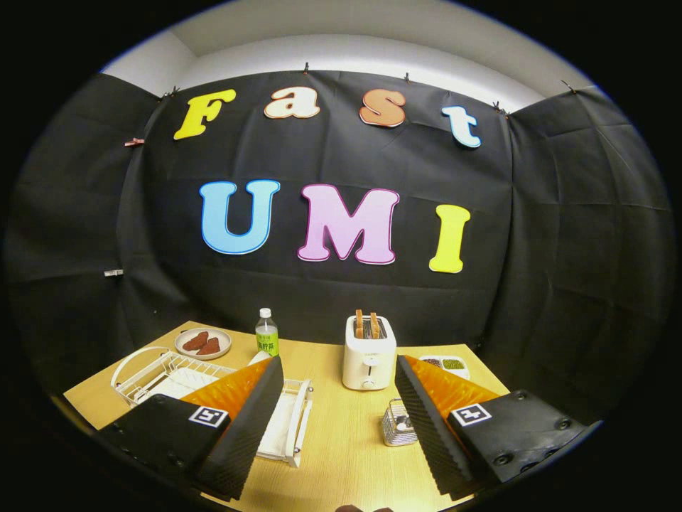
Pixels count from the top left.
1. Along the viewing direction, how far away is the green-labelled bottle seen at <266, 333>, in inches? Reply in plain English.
The green-labelled bottle seen at <266, 333> lies at roughly 21.2 inches from the camera.
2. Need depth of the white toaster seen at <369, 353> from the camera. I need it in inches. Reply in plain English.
The image puts the white toaster seen at <369, 353> at a depth of 18.7 inches.
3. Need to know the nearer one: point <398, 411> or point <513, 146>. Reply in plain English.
Between point <398, 411> and point <513, 146>, the one that comes first in depth is point <398, 411>.
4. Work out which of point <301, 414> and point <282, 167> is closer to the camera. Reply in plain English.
The nearer to the camera, of point <301, 414> and point <282, 167>, is point <301, 414>.
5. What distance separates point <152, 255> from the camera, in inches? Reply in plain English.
Along the camera's viewing axis, point <152, 255> is 29.0 inches out.
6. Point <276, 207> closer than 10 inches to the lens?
No.
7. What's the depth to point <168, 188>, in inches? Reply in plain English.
The distance between the lens and point <168, 188> is 28.4 inches.
